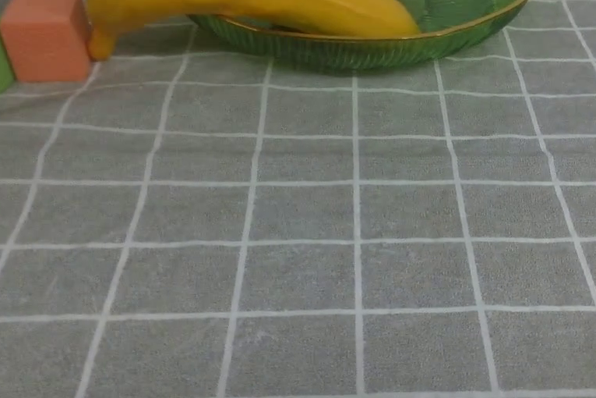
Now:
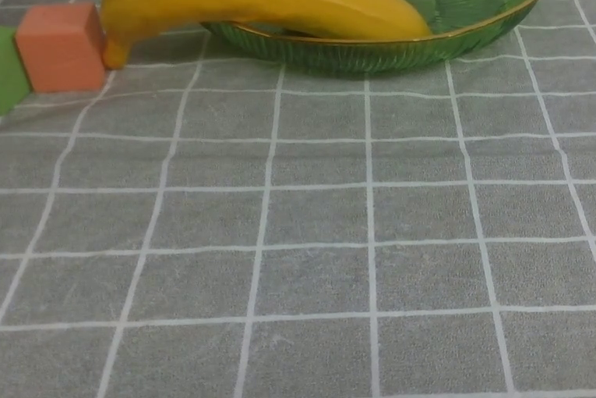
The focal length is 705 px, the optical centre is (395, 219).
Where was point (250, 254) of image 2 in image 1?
[235, 250]
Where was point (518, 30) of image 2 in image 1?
[506, 30]
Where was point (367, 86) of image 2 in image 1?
[355, 82]
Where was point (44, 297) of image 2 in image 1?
[25, 289]
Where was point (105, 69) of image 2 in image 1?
[90, 59]
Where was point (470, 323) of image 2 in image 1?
[456, 322]
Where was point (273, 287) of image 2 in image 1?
[258, 283]
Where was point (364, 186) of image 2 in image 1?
[350, 183]
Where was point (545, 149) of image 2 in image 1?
[532, 150]
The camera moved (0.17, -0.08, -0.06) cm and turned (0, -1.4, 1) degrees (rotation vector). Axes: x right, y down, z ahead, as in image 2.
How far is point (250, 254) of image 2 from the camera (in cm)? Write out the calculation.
Same point in image 1: (235, 250)
Lens distortion: small
Without the rotation = (235, 250) rotated by (0, 1.4, -1) degrees = (254, 252)
Disparity in x = 254 - 250 = 4 px, too small to triangulate
Depth by eye ≈ 30.0 cm
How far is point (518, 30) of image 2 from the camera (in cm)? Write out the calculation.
Same point in image 1: (506, 30)
Lens distortion: small
Without the rotation = (506, 30) rotated by (0, 1.4, -1) degrees = (520, 27)
Disparity in y = 27 - 30 = -3 px, too small to triangulate
Depth by eye ≈ 45.3 cm
